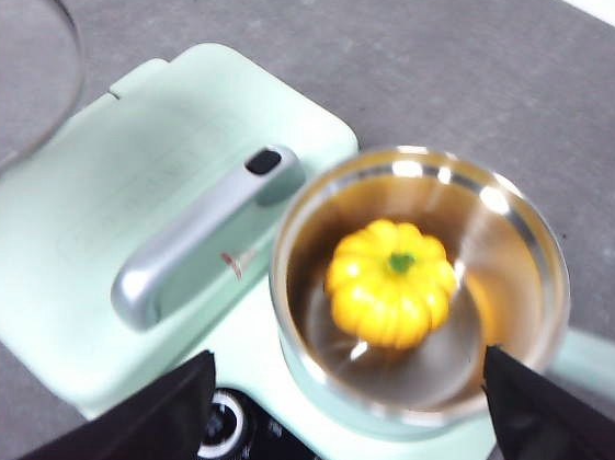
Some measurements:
- Does the handle fall inside the left half of the frame?
- Yes.
- Suppose a light puff of air blows the pumpkin slightly toward the camera's left. Do the pumpkin and the handle end up further apart or closer together?
- Closer together.
